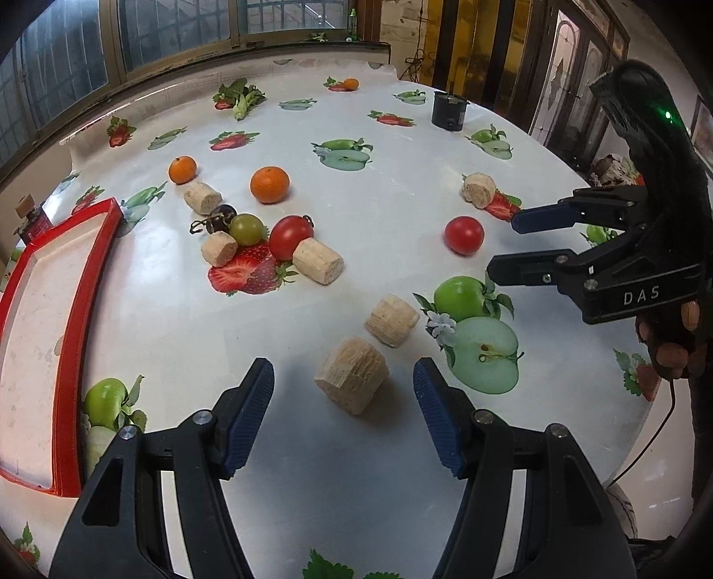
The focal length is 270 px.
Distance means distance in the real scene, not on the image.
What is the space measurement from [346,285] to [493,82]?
5.127ft

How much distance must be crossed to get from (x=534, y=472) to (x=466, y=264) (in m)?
0.174

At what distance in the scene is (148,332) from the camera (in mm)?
159

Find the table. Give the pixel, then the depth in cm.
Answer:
[401,187], 26.5 cm

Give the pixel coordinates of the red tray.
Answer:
(71, 307)

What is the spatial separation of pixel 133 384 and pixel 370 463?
15.8 cm

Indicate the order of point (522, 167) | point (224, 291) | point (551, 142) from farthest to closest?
1. point (551, 142)
2. point (522, 167)
3. point (224, 291)

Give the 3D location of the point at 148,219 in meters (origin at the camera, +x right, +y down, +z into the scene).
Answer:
(-0.208, -0.078, 0.234)

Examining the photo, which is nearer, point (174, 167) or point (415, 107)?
point (174, 167)

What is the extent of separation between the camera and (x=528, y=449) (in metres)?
0.059

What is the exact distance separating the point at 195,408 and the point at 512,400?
0.633 ft

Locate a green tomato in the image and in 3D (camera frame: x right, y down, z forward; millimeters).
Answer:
[246,228], at (-72, -48, 195)

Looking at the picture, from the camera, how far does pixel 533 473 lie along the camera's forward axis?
55 mm

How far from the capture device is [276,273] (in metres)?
0.194

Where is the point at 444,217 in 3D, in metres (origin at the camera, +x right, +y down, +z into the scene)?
(0.095, -0.070, 0.238)

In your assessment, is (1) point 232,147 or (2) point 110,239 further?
(1) point 232,147

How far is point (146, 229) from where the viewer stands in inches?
8.86

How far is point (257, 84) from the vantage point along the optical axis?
1.565 feet

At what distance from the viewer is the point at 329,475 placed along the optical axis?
11.8 centimetres

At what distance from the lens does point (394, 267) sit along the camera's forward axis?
0.199 m
